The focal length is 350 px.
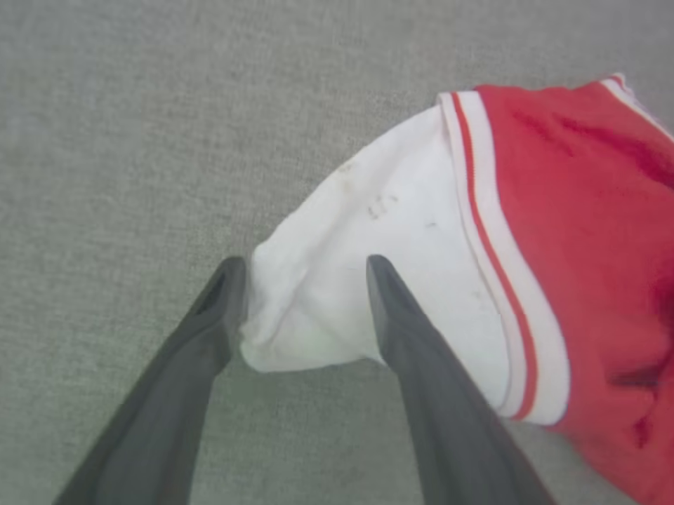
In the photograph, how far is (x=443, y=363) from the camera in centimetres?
7.4

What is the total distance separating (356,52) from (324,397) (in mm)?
144

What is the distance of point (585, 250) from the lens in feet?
0.469

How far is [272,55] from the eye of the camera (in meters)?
0.140

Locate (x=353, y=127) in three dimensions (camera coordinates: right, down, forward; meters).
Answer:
(0.007, -0.052, 0.142)

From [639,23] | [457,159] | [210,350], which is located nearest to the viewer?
[210,350]

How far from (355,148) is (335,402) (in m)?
0.100

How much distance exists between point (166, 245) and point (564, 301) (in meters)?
0.145

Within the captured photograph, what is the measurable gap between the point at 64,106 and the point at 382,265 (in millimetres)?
131

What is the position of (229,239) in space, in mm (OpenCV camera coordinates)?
(-40, -5, 126)

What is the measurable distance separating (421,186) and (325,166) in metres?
0.039

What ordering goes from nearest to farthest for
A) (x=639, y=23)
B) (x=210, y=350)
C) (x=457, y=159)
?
1. (x=210, y=350)
2. (x=457, y=159)
3. (x=639, y=23)

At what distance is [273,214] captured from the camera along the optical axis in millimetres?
131

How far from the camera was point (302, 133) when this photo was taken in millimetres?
137

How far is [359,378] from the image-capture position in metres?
0.134

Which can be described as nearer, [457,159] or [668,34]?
[457,159]

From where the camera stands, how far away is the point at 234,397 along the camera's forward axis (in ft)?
0.405

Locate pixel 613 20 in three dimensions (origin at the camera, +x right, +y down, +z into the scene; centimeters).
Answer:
(16.0, -13.4, 19.2)

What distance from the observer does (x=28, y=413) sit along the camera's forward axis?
4.20 inches

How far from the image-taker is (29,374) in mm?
108

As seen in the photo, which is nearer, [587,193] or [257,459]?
[257,459]

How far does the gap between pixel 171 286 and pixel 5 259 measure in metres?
0.057

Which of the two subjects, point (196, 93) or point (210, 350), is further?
point (196, 93)
